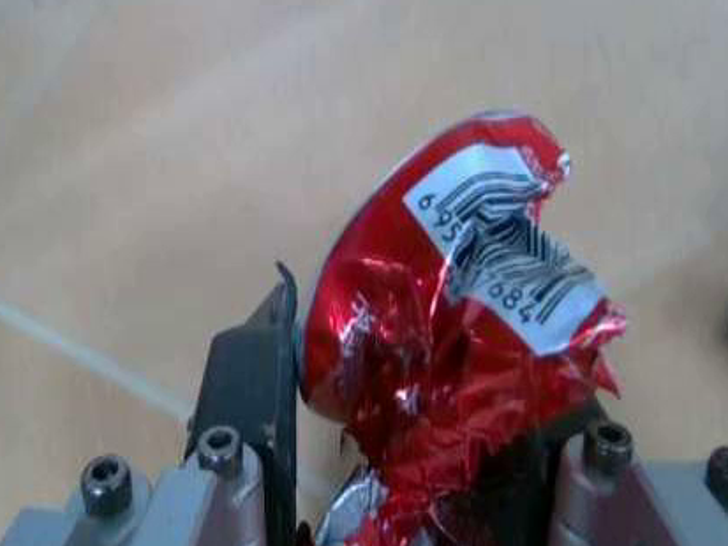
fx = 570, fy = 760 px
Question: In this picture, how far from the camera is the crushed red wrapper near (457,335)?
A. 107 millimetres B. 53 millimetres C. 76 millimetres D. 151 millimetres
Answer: A.

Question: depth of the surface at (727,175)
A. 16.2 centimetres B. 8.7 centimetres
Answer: A.

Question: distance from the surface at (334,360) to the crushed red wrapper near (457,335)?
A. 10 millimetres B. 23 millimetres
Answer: B.

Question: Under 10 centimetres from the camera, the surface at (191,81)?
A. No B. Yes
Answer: A.

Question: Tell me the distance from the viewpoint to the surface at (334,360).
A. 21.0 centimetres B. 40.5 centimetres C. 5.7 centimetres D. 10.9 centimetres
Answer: D.

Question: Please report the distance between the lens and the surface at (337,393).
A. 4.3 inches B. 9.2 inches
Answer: A.

